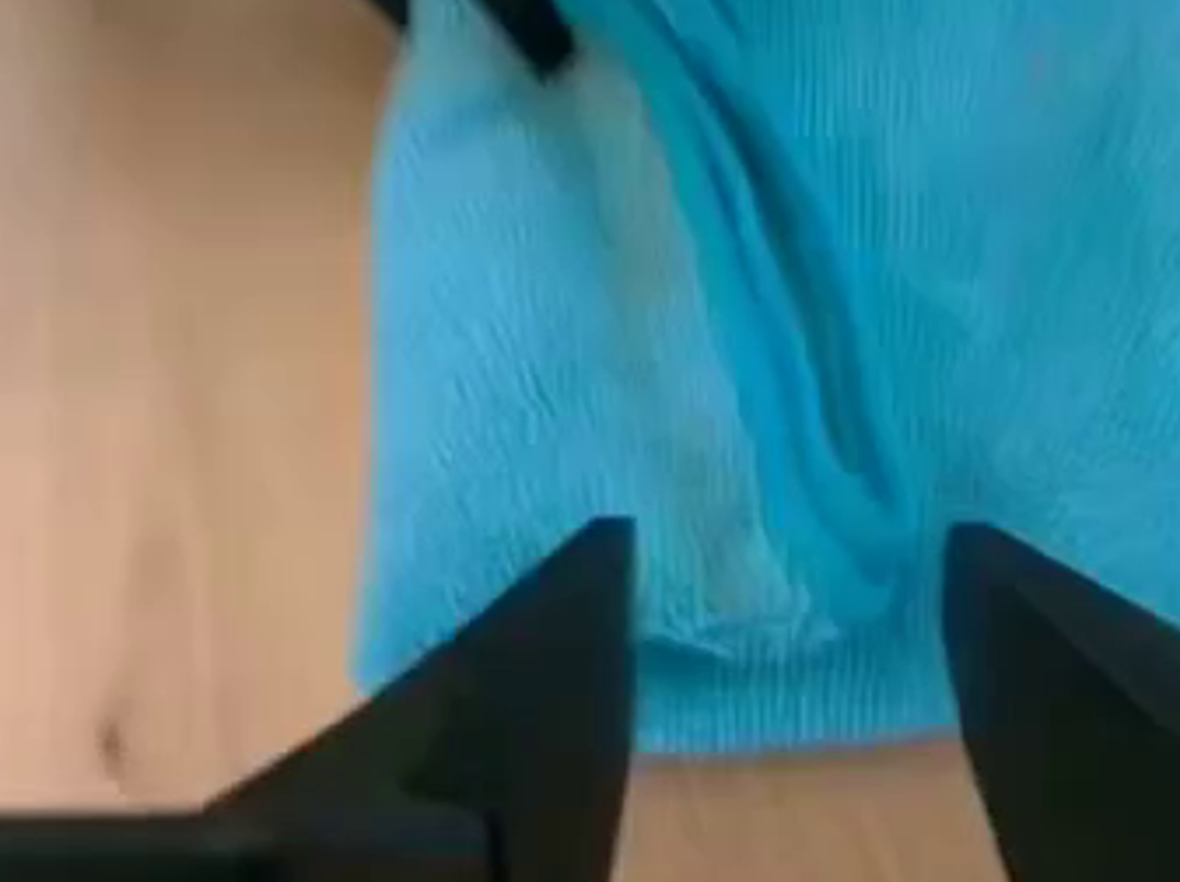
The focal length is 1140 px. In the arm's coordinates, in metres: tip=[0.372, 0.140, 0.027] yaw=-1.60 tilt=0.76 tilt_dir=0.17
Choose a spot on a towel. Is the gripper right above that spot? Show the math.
Towel: pixel (992, 236)
Spot straight below the gripper: (837, 617)
Offset right in the picture ≈ 0.023 m
Offset up in the picture ≈ 0.050 m
Picture right, in the arm's axes = (cos(yaw), sin(yaw)) = (cos(-1.60), sin(-1.60)) = (-0.029, -1.000)
Picture up, in the arm's axes = (-sin(yaw), cos(yaw)) = (1.000, -0.029)
Move = offset right · picture right + offset up · picture up = 0.023 · (-0.029, -1.000) + 0.050 · (1.000, -0.029) = (0.049, -0.024) m
Goal = tip + move = (0.372, 0.140) + (0.049, -0.024) = (0.421, 0.116) m
Length of the move = √(0.049² + (-0.024)²) = 0.055 m
Lined up (within 0.02 m)? 0.055 ≥ 0.02, so no
